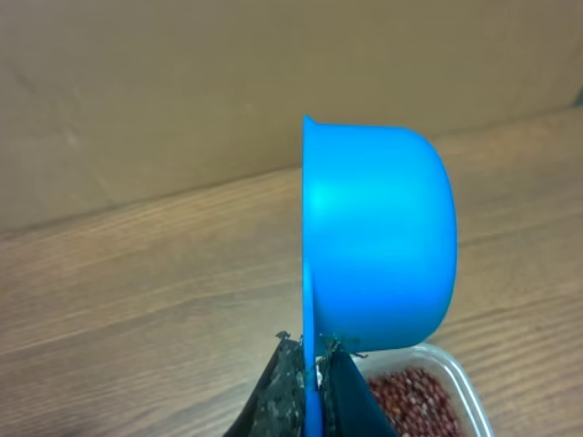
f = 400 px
camera to the spot at (229, 87) distance pls -> 430 millimetres.
Estimate depth: the spot at (201, 327). -> 428 millimetres.
Any idea how far the spot at (41, 53) is from the spot at (60, 43)? -> 20 millimetres.
Could you tell me how far apart the spot at (290, 89) and the spot at (229, 87) really are? -> 66 millimetres.
Work out how far the spot at (41, 53) is from the camera's viewpoint. -> 369 millimetres.
300 millimetres: is the spot at (62, 376) farther than that from the camera? Answer yes or no. -> Yes.
How far does the spot at (383, 212) lie from the point of view of this shot? -> 97 millimetres.
Give me the depth of the spot at (60, 43). -> 365 millimetres.
